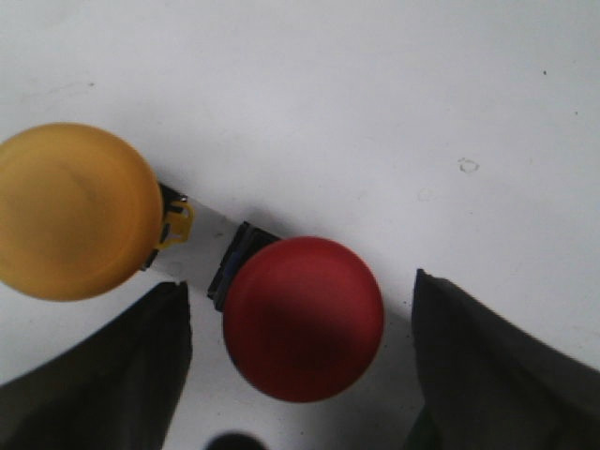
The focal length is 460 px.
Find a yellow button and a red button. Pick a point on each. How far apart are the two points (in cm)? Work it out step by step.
Yellow button: pixel (82, 202), depth ~ 9.9 cm
Red button: pixel (303, 314), depth ~ 10.7 cm
Offset across the image ~ 5.4 cm
Depth offset = 10.7 - 9.9 = 0.8 cm
Total distance = sqrt(offset across the image**2 + depth offset**2) = sqrt(5.4**2 + 0.8**2) = 5.5 cm
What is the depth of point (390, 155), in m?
0.193
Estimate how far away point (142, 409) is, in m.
0.087
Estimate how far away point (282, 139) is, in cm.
18.4
